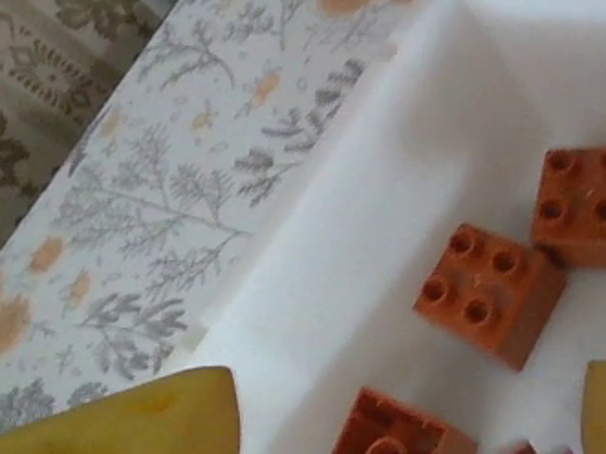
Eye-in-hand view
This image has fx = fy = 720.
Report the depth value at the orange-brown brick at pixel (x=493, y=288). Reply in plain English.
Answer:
In camera coordinates, the orange-brown brick at pixel (x=493, y=288) has a depth of 21 cm.
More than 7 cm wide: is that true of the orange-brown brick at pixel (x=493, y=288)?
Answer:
no
